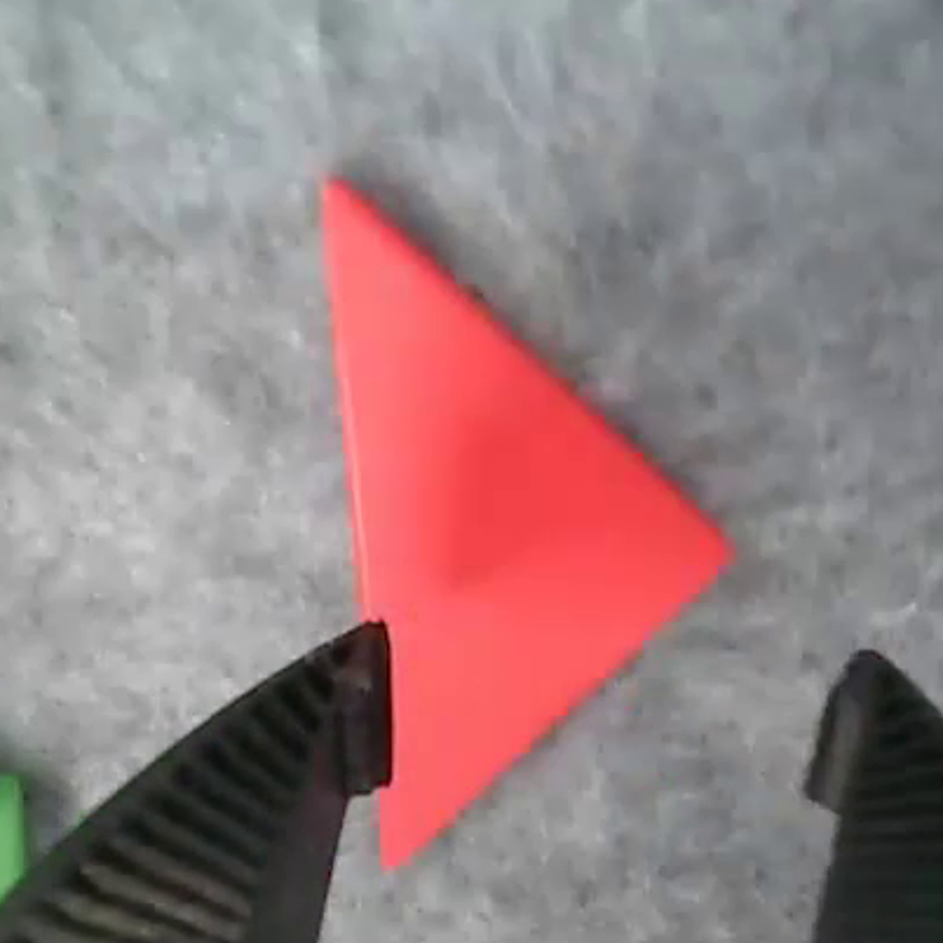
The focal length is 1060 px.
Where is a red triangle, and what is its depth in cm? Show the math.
Pixel: (526, 547)
Edge pixels: (356, 525), (681, 495)
Size in the image = sqrt((681 - 356)^2 + (525 - 495)^2) = 326 px
Actual size: about 4.4 cm
Depth = focal length * actual size / size in the image = 1060 * 4.4 / 326 = 14.3 cm
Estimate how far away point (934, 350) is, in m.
0.141
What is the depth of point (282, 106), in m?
0.127
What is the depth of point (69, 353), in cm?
13.6
